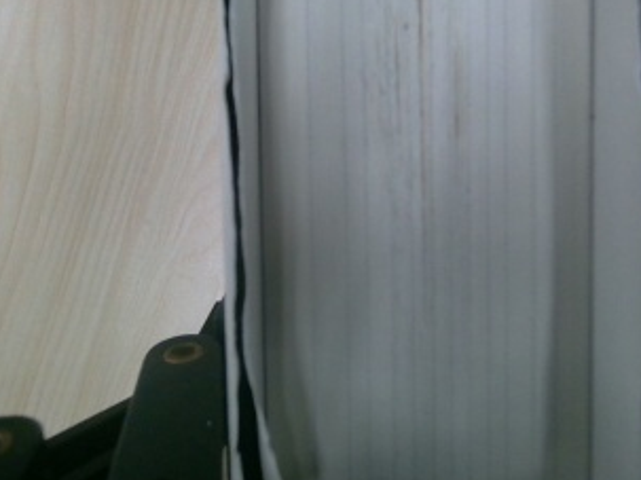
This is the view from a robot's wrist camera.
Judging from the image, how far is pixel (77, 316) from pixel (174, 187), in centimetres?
9.1 cm

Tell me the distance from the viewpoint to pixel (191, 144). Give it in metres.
0.259 m

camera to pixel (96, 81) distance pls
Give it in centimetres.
26.3 cm

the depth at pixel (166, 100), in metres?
0.260 m

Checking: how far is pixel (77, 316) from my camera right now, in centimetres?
26.1 cm

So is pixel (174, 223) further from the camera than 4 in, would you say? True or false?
True

